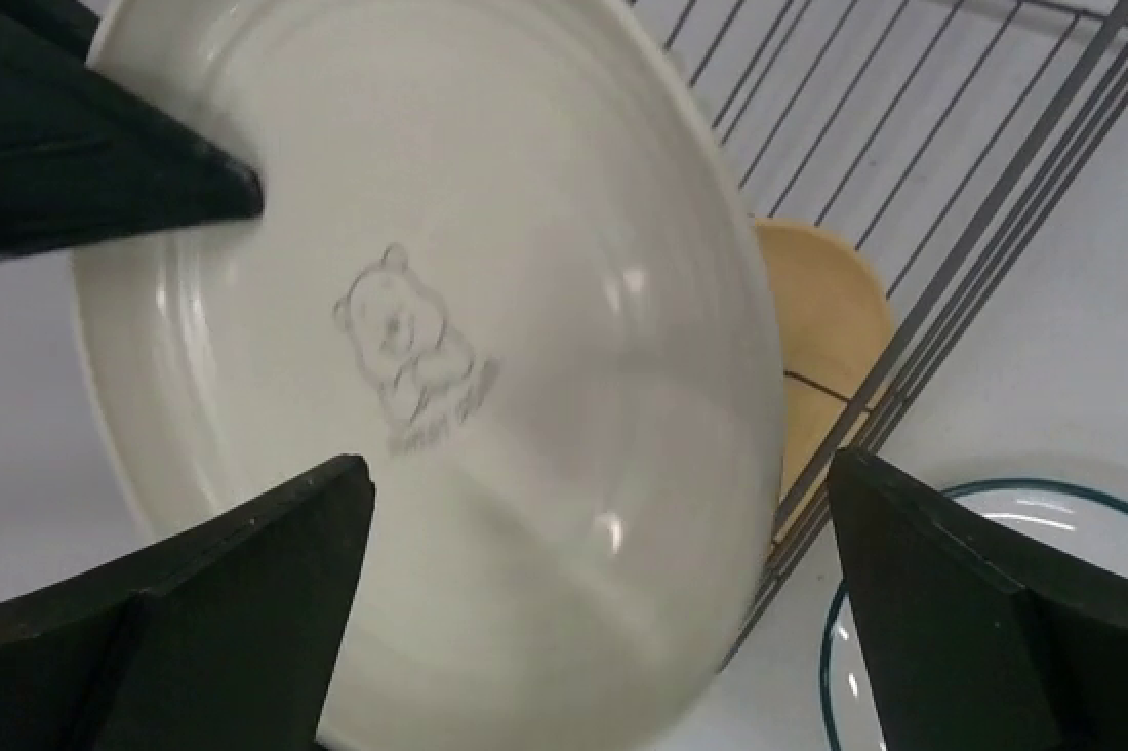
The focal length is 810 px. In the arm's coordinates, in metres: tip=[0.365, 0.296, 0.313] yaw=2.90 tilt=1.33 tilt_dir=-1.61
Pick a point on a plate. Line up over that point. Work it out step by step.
Plate: at (419, 337)
Going straight down, the gripper lands at: (646, 481)
Error right in the picture: about -0.053 m
Error up in the picture: about 0.040 m
Picture right, in the arm's axes = (cos(yaw), sin(yaw)) = (cos(2.90), sin(2.90)) = (-0.971, 0.239)
Picture up, in the arm's axes = (-sin(yaw), cos(yaw)) = (-0.239, -0.971)
Move = error right * picture right + error up * picture up = -0.053 * (-0.971, 0.239) + 0.040 * (-0.239, -0.971) = (0.042, -0.052) m
Goal = tip + move = (0.365, 0.296) + (0.042, -0.052) = (0.407, 0.244) m
Distance to move = sqrt(0.042^2 + (-0.052)^2) = 0.067 m
Lined up before the move (within 0.02 m)? 0.067 >= 0.02, so no
